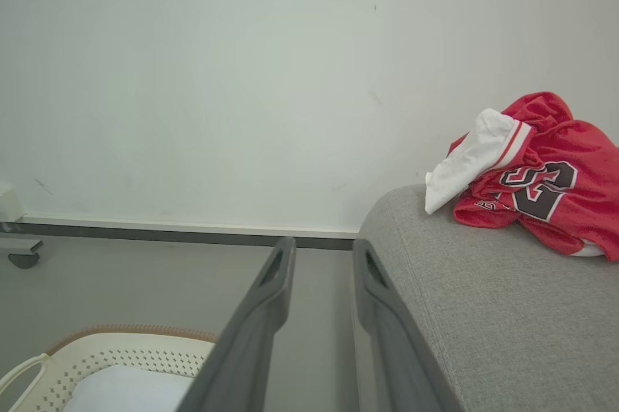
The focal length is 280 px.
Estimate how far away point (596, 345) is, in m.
0.20
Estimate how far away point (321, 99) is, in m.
0.62
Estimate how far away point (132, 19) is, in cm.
53.8
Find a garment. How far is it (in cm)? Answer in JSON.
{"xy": [578, 186], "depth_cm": 26.8}
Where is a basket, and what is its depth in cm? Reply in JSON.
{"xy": [151, 348], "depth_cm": 45.0}
